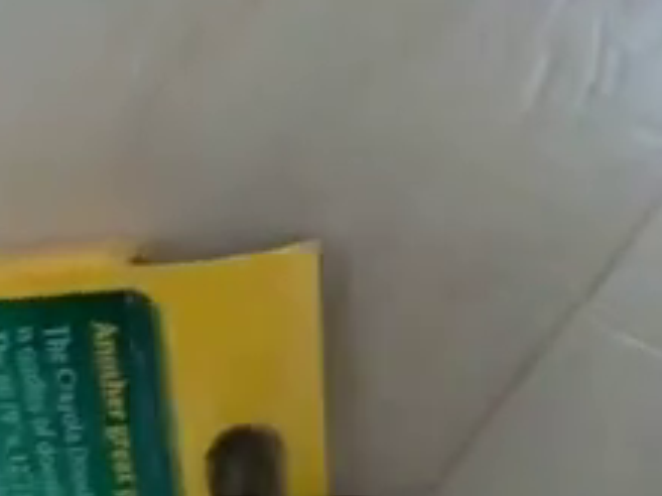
What depth would a depth sensor at the camera report for point (346,446), in cm? Use a full sentence.
From the viewpoint of this photo, point (346,446) is 10.8 cm away.

Estimate depth: point (473,80). Answer in cm. Use a full sentence.
The camera sees point (473,80) at a depth of 9.7 cm.

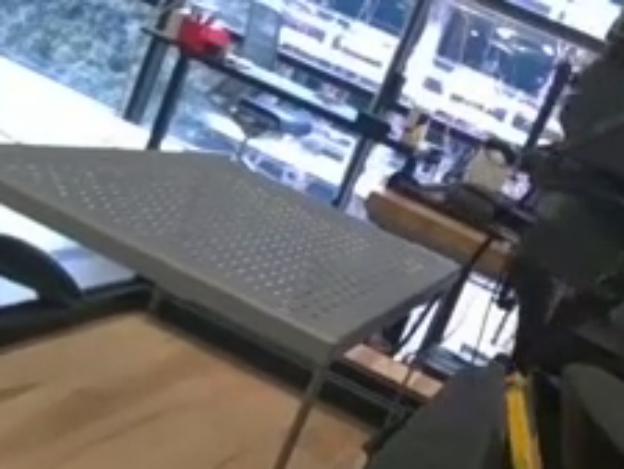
What depth would a depth sensor at the camera report for point (492,92), in cm? Use a full sentence.
From the viewpoint of this photo, point (492,92) is 414.3 cm away.

Estimate depth: point (209,242). Answer in cm. Use a full sentence.
The camera sees point (209,242) at a depth of 49.4 cm.

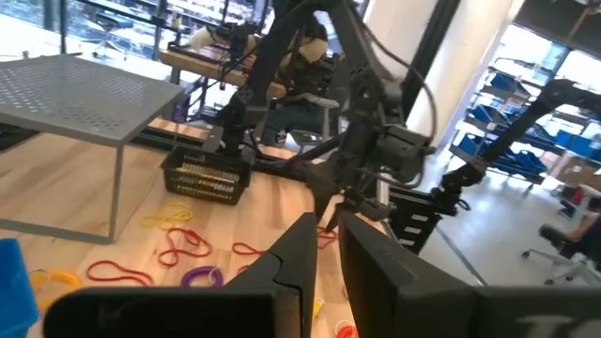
What depth would a depth sensor at the camera report for point (578,34), in cm? Use a full sentence.
From the viewpoint of this photo, point (578,34) is 399.4 cm away.

Estimate depth: point (114,199). Answer in cm. Use a full sentence.
The camera sees point (114,199) at a depth of 37.7 cm.

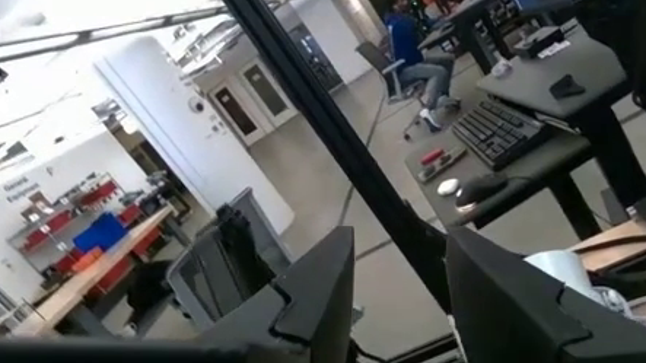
What depth would a depth sensor at the camera report for point (298,105), in cm? Use a full sentence.
From the viewpoint of this photo, point (298,105) is 61.5 cm away.

Estimate depth: point (64,185). Answer in cm. Use a full sentence.
The camera sees point (64,185) at a depth of 487.6 cm.

